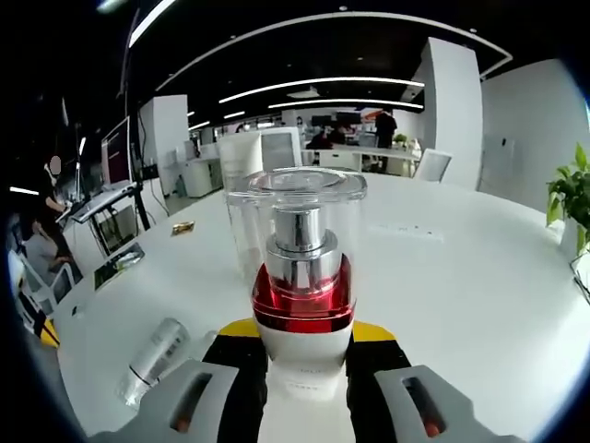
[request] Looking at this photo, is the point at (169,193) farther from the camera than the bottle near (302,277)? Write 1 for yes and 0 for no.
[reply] 1
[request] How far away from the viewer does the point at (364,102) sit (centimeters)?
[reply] ~417.4 centimeters
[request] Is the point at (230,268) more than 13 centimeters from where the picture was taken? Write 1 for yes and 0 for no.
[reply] 1
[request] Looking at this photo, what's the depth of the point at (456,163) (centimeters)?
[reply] ~183.8 centimeters
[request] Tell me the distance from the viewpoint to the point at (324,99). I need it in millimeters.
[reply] ~4291 millimeters
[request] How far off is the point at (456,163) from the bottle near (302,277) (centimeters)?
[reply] ~274.7 centimeters
